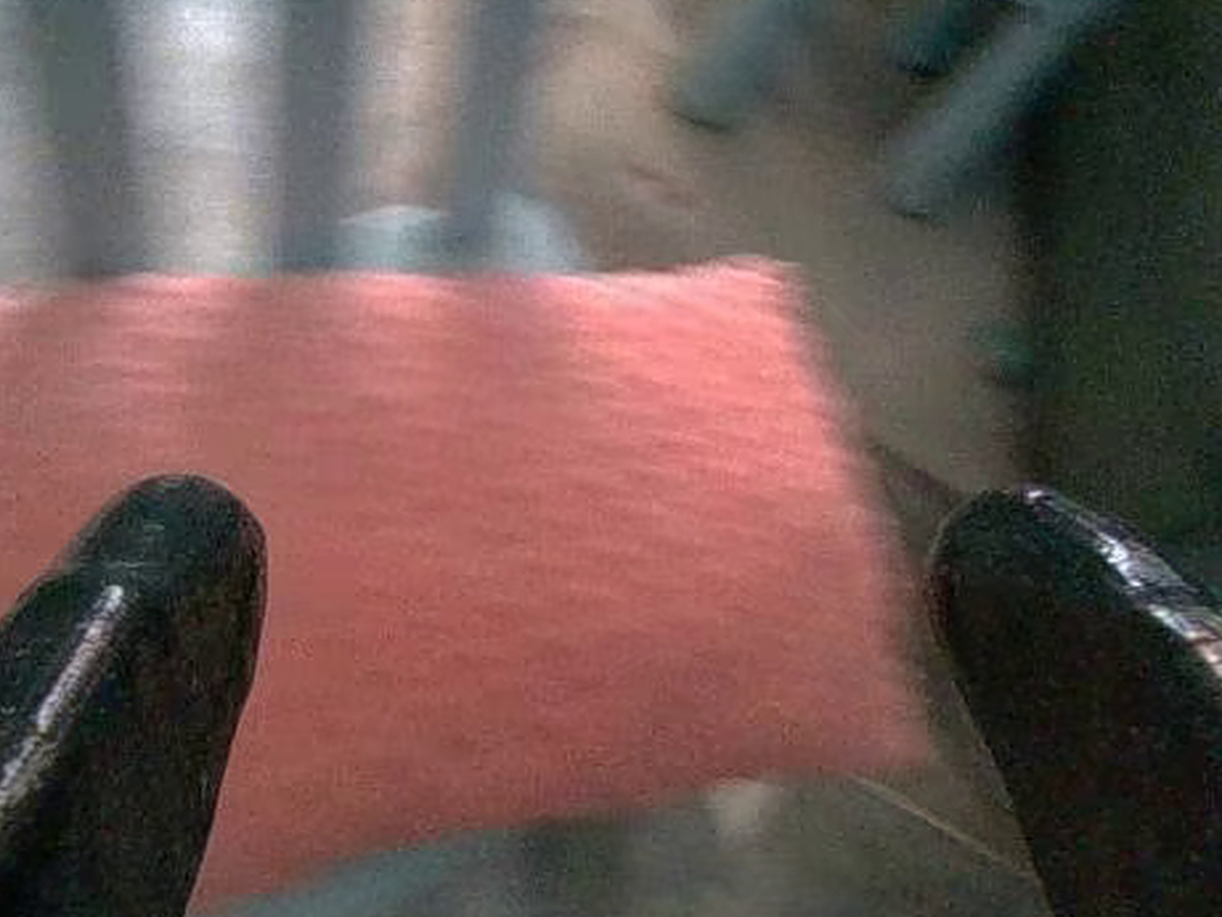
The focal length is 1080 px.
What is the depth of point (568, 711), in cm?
36.8
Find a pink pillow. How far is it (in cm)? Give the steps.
Location: (581, 536)
Edges: (315, 277), (365, 850)
Apparent size = √((365 - 315)² + (850 - 277)²) = 575 px
True size ≈ 21.1 cm
Distance from the camera = focal length · true size / apparent size = 1080 · 21.1 / 575 = 39.6 cm
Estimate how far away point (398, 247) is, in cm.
53.7
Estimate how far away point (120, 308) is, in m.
0.389
